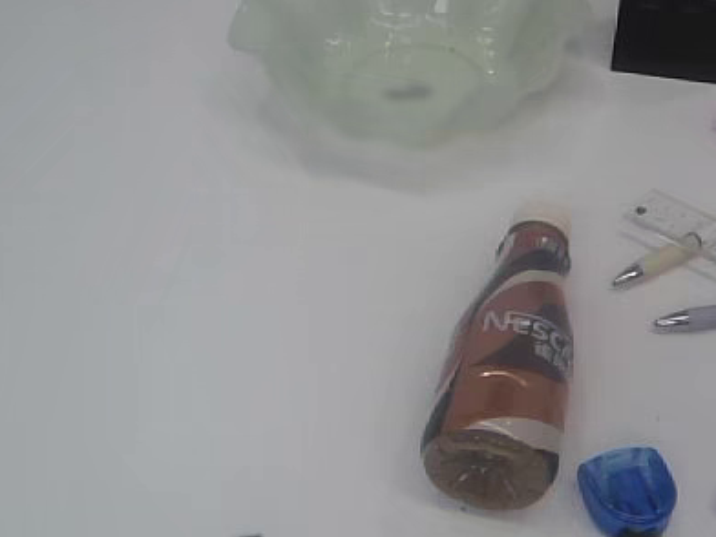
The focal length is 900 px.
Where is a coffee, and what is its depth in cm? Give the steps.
Location: (503, 366)
Edge pixels: (448, 355), (570, 372)
Size in the image = sqrt((570 - 448)**2 + (372 - 355)**2) = 123 px
True size ~ 5.4 cm
Depth = focal length * true size / size in the image = 900 * 5.4 / 123 = 39.5 cm
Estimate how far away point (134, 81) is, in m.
0.604
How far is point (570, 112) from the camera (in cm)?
57.5
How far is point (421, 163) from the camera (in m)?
0.546
